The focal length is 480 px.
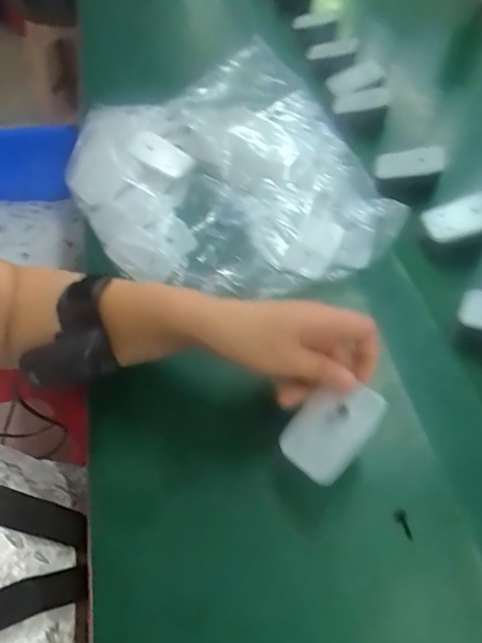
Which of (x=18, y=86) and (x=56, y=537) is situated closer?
(x=56, y=537)

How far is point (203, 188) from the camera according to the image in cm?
49.2

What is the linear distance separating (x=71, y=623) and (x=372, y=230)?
37.5 cm

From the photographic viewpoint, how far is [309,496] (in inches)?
13.00

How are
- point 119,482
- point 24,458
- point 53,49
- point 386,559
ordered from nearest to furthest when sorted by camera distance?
point 386,559 < point 119,482 < point 24,458 < point 53,49

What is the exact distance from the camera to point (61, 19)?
123.9cm

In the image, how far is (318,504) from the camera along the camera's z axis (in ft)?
1.072

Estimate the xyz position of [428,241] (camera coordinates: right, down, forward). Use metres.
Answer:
(0.181, -0.078, 0.467)

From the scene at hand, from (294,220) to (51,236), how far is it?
0.426 metres

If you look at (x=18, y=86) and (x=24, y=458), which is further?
(x=18, y=86)

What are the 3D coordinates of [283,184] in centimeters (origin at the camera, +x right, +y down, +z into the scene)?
(4.3, -14.0, 49.1)

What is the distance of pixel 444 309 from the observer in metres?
0.409

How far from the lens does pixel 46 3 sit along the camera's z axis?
4.067 ft

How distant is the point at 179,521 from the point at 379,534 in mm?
135

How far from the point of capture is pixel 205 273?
432mm

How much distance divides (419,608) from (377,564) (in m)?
0.032

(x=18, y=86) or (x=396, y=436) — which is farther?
(x=18, y=86)

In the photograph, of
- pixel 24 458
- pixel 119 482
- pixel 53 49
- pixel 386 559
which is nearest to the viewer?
pixel 386 559

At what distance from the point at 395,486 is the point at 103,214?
348mm

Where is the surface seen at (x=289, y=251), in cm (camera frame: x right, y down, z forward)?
(4.6, -6.7, 45.9)

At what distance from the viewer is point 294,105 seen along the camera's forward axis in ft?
1.719

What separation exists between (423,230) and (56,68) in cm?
141.6

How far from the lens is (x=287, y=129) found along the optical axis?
20.46 inches
